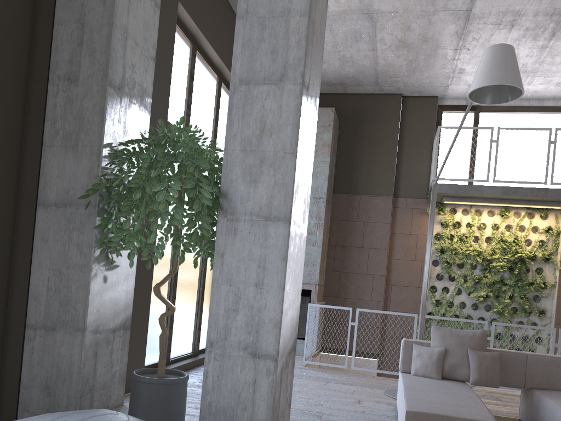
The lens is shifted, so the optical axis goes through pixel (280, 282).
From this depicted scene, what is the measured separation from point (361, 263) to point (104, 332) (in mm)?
6908

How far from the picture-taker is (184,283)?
6.60 metres

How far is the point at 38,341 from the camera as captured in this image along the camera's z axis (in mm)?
2834

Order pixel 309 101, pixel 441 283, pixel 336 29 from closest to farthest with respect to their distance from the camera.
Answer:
pixel 309 101 → pixel 336 29 → pixel 441 283

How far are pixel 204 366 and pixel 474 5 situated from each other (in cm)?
622

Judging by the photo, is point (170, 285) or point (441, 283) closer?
point (170, 285)

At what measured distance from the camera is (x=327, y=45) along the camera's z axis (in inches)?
302

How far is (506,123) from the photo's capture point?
9.05 meters

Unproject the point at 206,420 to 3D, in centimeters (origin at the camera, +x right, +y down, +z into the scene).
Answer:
(-40, 74, 259)

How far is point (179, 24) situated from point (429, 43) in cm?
387

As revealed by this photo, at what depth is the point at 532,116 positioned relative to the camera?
352 inches

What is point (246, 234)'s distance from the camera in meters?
2.56

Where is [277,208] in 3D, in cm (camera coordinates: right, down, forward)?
(-2, -39, 253)

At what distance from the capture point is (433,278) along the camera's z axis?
9244mm

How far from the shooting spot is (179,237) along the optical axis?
2648 millimetres

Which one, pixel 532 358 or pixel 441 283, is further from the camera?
pixel 441 283

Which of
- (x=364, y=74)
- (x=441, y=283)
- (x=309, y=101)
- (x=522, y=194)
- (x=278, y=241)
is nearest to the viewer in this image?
(x=278, y=241)

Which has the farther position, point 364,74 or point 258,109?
point 364,74

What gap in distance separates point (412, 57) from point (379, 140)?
1764 mm

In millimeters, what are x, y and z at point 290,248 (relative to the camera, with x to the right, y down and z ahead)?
(54, -183, 2565)

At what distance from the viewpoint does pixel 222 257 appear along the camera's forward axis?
2.59 metres

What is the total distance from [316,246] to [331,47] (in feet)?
10.7

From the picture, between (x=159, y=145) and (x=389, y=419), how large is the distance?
3.55m
